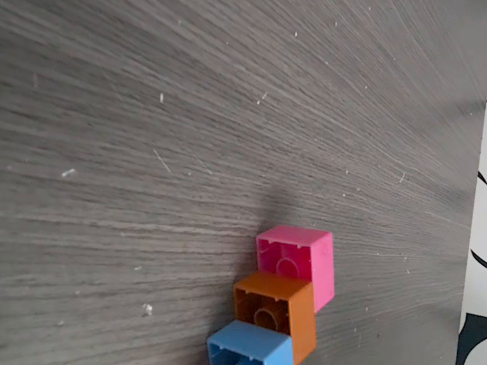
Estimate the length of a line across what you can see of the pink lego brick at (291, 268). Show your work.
True span ≈ 3.5 cm
Opposite edges: (259, 270), (333, 267)
Apparent span = √((333 - 259)² + (270 - 267)²) = 74 px
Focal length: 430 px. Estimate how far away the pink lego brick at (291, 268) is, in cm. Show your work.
Distance = focal length × true span / apparent span = 430 × 3.5 / 74 = 20.3 cm
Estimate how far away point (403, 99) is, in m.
0.352
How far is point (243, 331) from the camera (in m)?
0.182
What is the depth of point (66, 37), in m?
0.121
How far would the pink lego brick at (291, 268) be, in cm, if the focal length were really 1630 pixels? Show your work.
Distance = focal length × true span / apparent span = 1630 × 3.5 / 74 = 77.1 cm
